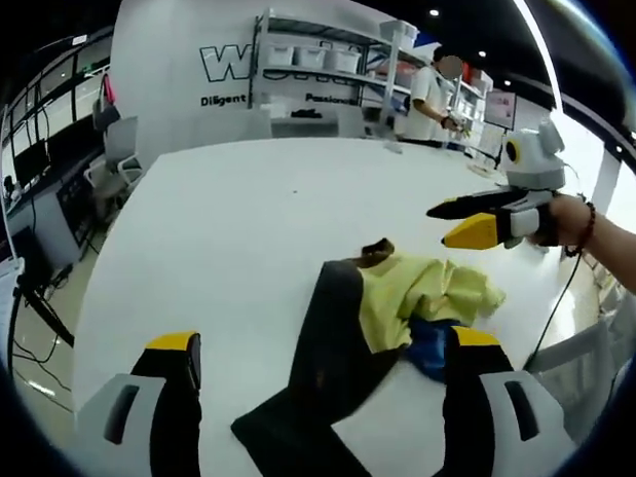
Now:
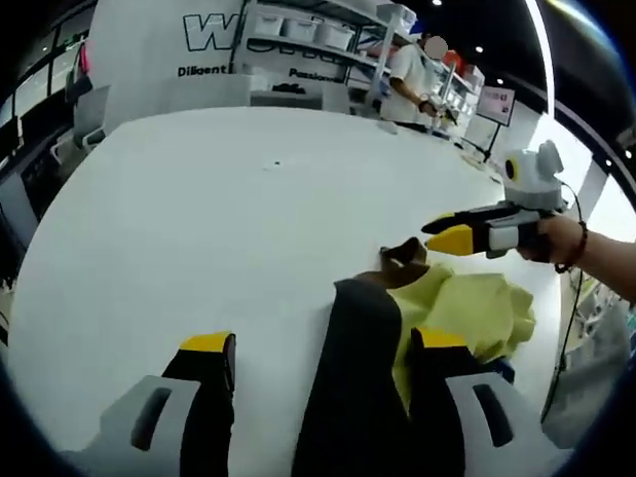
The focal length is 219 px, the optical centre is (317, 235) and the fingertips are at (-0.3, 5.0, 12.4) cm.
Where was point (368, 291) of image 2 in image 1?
[343, 267]
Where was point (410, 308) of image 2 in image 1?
[370, 279]
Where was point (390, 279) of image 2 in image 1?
[365, 262]
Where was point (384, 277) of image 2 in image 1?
[361, 261]
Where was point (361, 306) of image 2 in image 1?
[335, 277]
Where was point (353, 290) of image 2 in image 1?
[334, 267]
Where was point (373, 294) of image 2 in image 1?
[347, 269]
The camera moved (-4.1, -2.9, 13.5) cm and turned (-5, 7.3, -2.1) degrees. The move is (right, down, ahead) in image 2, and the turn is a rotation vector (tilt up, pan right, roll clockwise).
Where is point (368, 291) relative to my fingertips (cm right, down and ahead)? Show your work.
Same point in image 1: (343, 267)
Lens distortion: small
Corrected for the turn = (343, 267) rotated by (5, -7.3, 2.1) degrees = (314, 248)
Parallax in x = 314 - 368 = -54 px
Pixels from centre = 314 - 317 = -3 px
Depth = (focal length * move right - pixels from centre * move ahead) / parallax = (219 * (-4.1) - (-3) * 13.5) / (-54) = (-897.9 - (-40.5)) / (-54) = -857.4 / (-54) = 15.9 cm
Right of the camera ~ 3.9 cm
Down from the camera ~ 4.3 cm
Offset = (right, down, depth) - fingertips = (3.9, 4.3, 15.9) - (-0.3, 5.0, 12.4) = (4.2, -0.7, 3.5) cm
If I closed now, would that point be between the fingertips? no
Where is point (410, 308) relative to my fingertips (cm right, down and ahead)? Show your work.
Same point in image 1: (370, 279)
Lens distortion: too large to triangulate
Estimated depth ~ 16.2 cm
Right of the camera ~ 7.7 cm
Down from the camera ~ 6.1 cm
Offset = (right, down, depth) - fingertips = (7.7, 6.1, 16.2) - (-0.3, 5.0, 12.4) = (8.0, 1.1, 3.8) cm
If I closed now, would that point be between the fingertips? no
